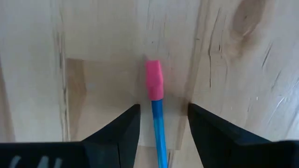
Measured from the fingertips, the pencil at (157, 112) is 1 cm away.
